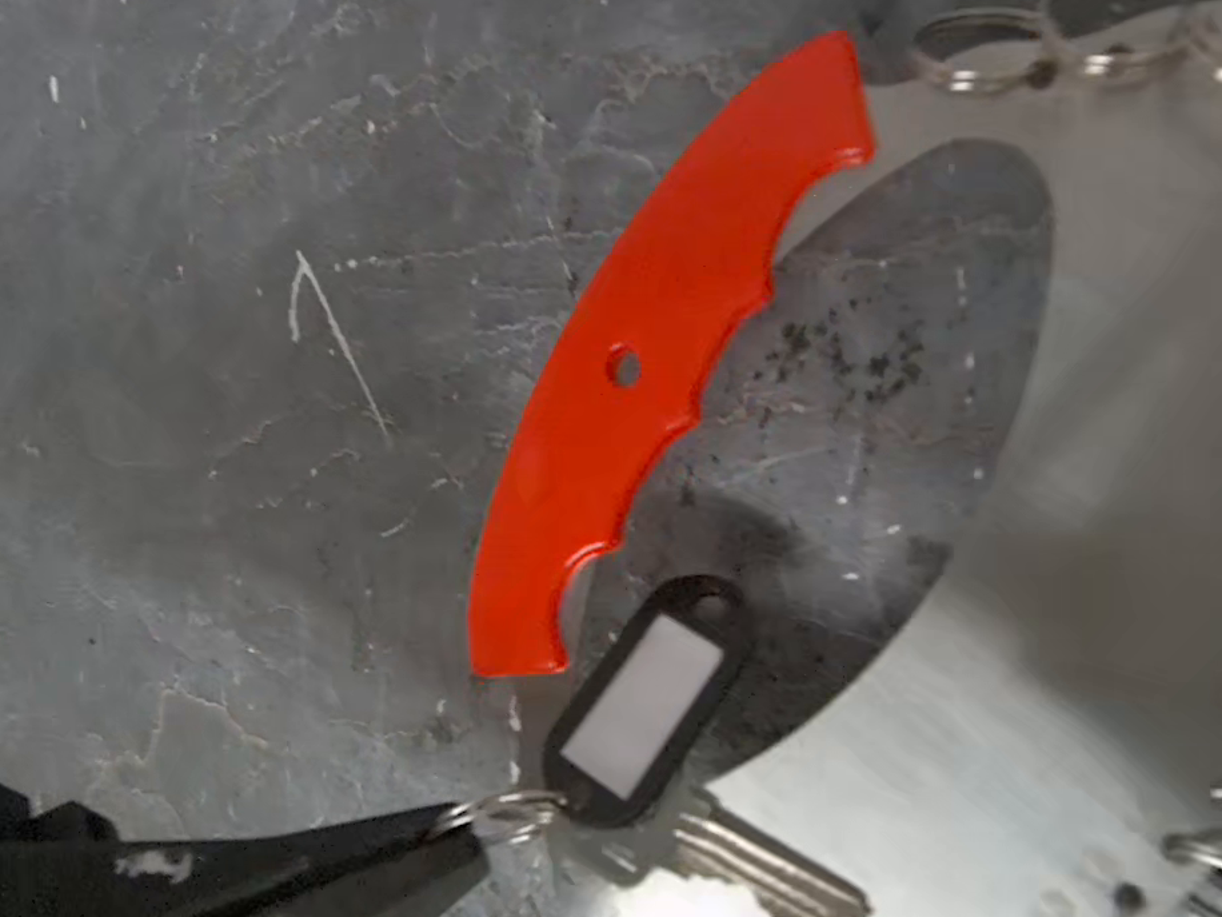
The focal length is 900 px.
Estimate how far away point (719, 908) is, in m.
0.182
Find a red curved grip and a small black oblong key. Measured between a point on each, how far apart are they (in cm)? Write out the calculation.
Red curved grip: at (675, 291), depth: about 16.7 cm
Small black oblong key: at (631, 725), depth: about 16.7 cm
Offset in the image plane: about 7.6 cm
Depth offset = 16.7 - 16.7 = 0.0 cm
Straight-line distance = sqrt(offset in the image plane^2 + depth offset^2) = sqrt(7.6^2 + 0.0^2) = 7.6 cm
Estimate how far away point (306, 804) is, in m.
0.288
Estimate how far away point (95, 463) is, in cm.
37.2
